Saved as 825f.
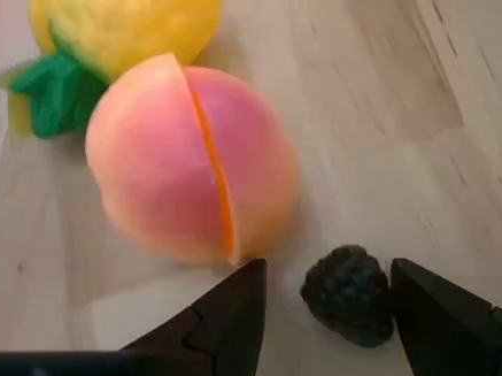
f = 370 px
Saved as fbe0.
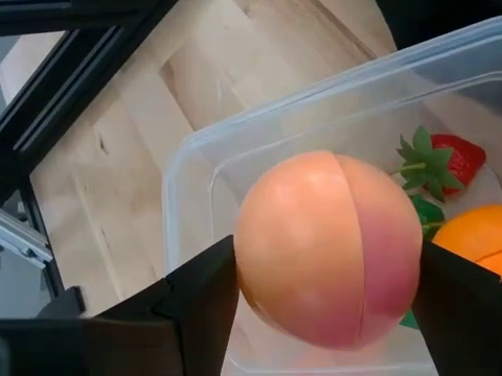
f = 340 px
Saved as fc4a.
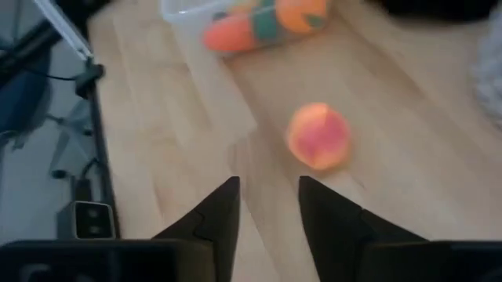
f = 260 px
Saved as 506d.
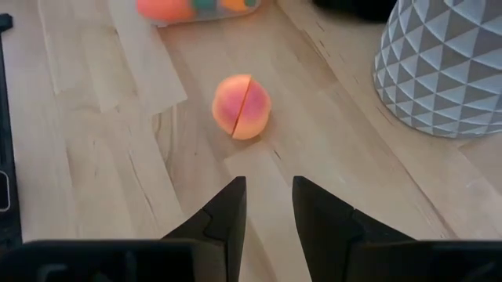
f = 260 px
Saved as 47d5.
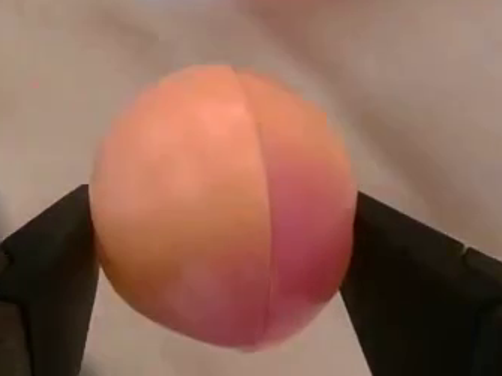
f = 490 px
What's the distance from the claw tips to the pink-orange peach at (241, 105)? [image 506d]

Roughly 4 in

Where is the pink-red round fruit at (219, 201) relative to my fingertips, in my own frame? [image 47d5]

Left by 0 in, then up by 1 in, then back by 1 in

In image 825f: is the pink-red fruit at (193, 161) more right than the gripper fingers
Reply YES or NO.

NO

